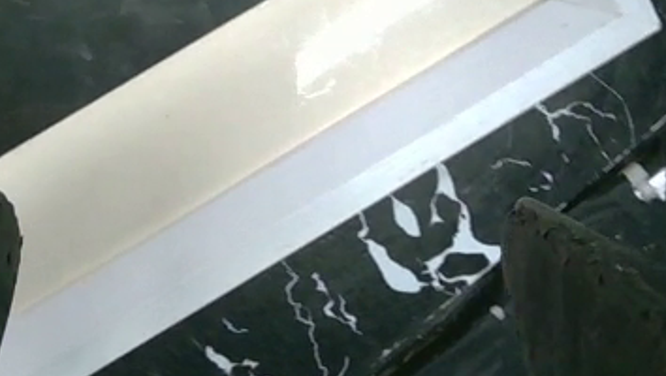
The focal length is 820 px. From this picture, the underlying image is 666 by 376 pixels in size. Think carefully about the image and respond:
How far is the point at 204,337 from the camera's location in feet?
0.92

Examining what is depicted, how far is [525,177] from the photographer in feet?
0.95

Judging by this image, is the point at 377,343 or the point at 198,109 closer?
the point at 198,109

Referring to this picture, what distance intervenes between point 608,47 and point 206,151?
5.19 inches

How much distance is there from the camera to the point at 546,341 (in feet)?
0.43

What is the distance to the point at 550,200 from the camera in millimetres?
296

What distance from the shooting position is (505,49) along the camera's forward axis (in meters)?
0.26

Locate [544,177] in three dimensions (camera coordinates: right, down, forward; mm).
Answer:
(74, -4, 293)

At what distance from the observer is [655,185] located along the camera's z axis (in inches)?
12.02

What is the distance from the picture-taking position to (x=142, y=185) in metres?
0.26

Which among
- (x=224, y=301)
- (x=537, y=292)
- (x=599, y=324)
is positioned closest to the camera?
(x=599, y=324)

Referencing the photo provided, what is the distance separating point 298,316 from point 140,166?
77mm

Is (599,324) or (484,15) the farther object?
(484,15)

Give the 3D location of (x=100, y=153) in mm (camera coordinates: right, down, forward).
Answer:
(-74, -11, 253)

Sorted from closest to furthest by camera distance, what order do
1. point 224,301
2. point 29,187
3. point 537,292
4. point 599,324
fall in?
point 599,324, point 537,292, point 29,187, point 224,301

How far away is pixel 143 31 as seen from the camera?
24.6 centimetres

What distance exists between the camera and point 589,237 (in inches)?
4.88

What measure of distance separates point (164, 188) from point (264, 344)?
67 millimetres

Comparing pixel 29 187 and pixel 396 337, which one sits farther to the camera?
pixel 396 337

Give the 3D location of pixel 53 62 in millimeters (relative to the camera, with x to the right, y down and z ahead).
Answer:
(-86, -38, 242)

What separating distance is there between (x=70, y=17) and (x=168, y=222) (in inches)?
2.85

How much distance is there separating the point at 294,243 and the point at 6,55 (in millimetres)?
106

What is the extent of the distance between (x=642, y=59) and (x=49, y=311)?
21.8 centimetres
